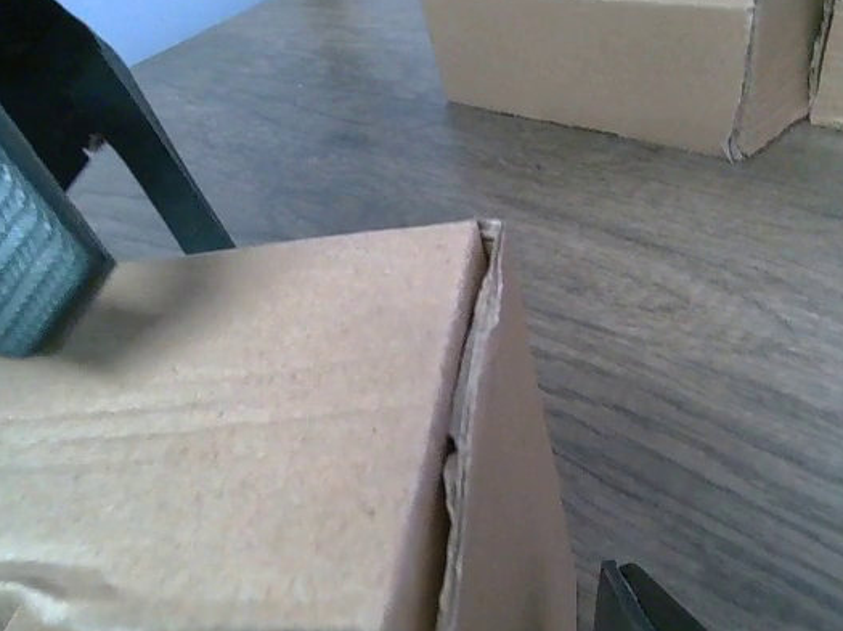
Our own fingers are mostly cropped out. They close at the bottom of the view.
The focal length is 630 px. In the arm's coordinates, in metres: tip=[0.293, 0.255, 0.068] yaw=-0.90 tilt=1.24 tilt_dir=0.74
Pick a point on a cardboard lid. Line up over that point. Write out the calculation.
Cardboard lid: at (220, 463)
Where the gripper would land: (493, 601)
Offset right in the image ~ -0.019 m
Offset up in the image ~ -0.006 m (measured in the arm's xy plane; from this camera angle, the point appears above the landing spot)
Image right, in the arm's axes = (cos(yaw), sin(yaw)) = (cos(-0.90), sin(-0.90)) = (0.622, -0.783)
Image up, in the arm's axes = (-sin(yaw), cos(yaw)) = (0.783, 0.622)
Move = offset right * image right + offset up * image up = -0.019 * (0.622, -0.783) + (-0.006) * (0.783, 0.622) = (-0.017, 0.011) m
Goal = tip + move = (0.293, 0.255) + (-0.017, 0.011) = (0.276, 0.266) m
Length of the move = sqrt((-0.017)**2 + 0.011**2) = 0.02025 m
Already lined up (within 0.02 m)? 0.02025 >= 0.02, so no
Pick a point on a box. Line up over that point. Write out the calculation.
Box: at (696, 71)
Where the gripper would land: (493, 601)
Offset right in the image ~ 0.079 m
Offset up in the image ~ 0.222 m
Image right, in the arm's axes = (cos(yaw), sin(yaw)) = (cos(-0.90), sin(-0.90)) = (0.622, -0.783)
Image up, in the arm's axes = (-sin(yaw), cos(yaw)) = (0.783, 0.622)
Move = offset right * image right + offset up * image up = 0.079 * (0.622, -0.783) + 0.222 * (0.783, 0.622) = (0.223, 0.076) m
Goal = tip + move = (0.293, 0.255) + (0.223, 0.076) = (0.516, 0.331) m
Length of the move = sqrt(0.223**2 + 0.076**2) = 0.236 m
Already lined up (within 0.02 m)? 0.236 >= 0.02, so no
